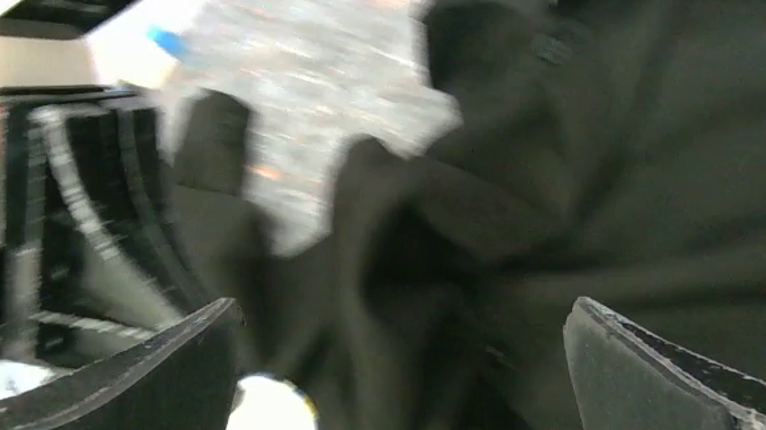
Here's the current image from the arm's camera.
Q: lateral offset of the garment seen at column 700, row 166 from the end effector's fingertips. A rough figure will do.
Right: 13 centimeters.

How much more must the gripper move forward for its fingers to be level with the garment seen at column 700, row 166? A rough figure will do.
Approx. 11 centimeters.

